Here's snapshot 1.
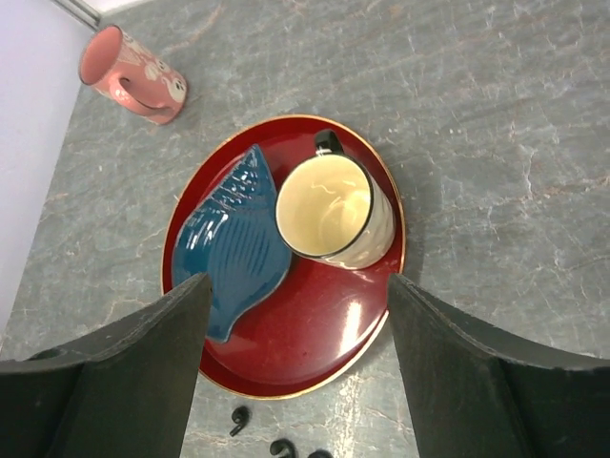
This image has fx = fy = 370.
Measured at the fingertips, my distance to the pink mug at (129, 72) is 446 mm.
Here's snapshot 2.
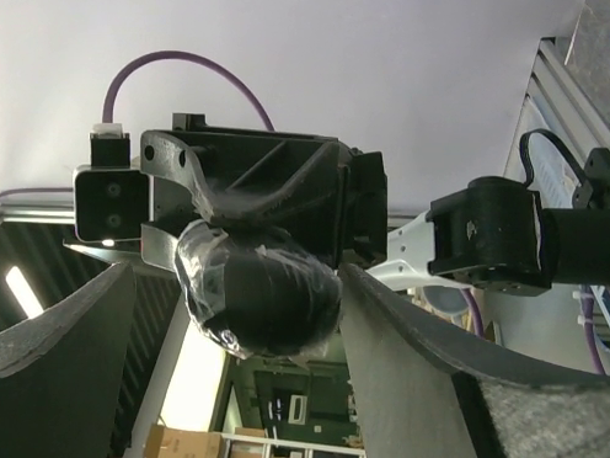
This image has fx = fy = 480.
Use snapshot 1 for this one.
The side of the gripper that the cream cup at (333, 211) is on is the right.
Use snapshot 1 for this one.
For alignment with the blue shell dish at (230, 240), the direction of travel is left.
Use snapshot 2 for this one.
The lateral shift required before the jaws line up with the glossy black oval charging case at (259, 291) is 5 mm to the right.
